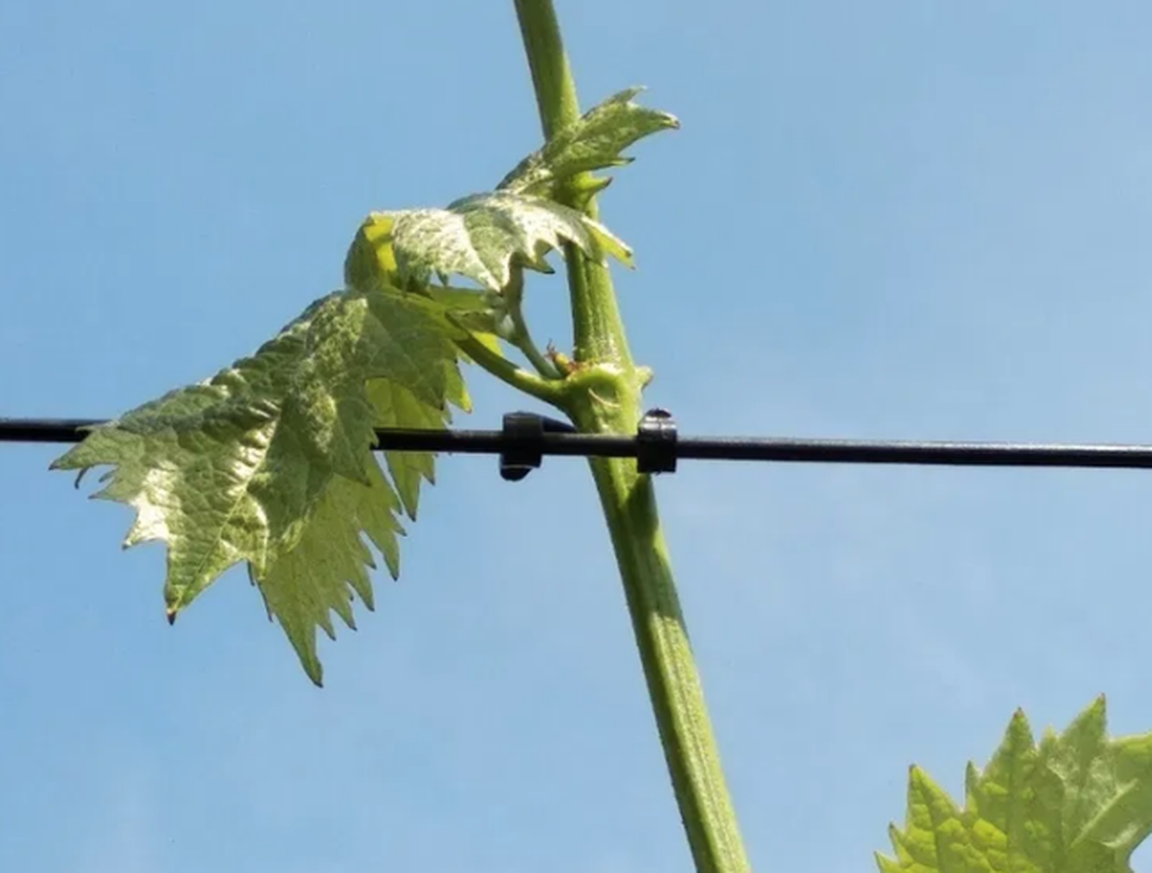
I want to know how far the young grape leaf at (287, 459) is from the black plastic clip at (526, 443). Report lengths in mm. 38 millimeters
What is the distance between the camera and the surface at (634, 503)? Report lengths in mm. 424 millimeters
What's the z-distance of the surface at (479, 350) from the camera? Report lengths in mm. 439 millimeters
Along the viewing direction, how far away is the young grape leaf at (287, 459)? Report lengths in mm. 411 millimeters
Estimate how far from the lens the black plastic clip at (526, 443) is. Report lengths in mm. 419 millimeters
